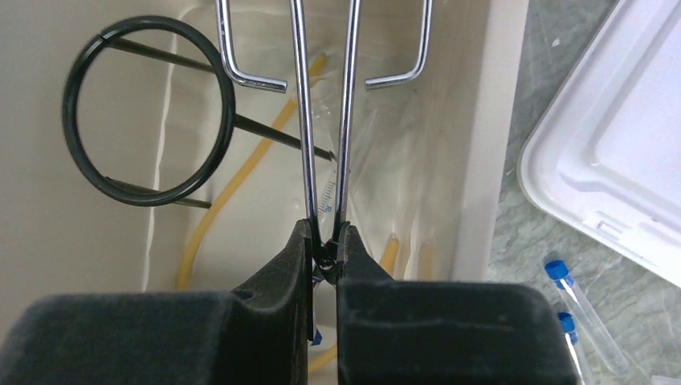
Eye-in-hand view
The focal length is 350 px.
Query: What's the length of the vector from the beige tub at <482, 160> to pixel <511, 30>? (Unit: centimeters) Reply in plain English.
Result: Measured point to point, the beige tub at <482, 160> and pixel <511, 30> are 4.2 cm apart.
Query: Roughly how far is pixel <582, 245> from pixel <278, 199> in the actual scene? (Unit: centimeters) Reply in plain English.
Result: The distance of pixel <582, 245> from pixel <278, 199> is about 22.0 cm.
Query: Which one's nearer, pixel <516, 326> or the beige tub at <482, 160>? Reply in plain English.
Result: Of pixel <516, 326> and the beige tub at <482, 160>, the one in front from the camera's view is pixel <516, 326>.
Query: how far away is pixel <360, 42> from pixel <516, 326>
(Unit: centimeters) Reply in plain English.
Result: The distance separating pixel <516, 326> and pixel <360, 42> is roughly 23.8 cm.
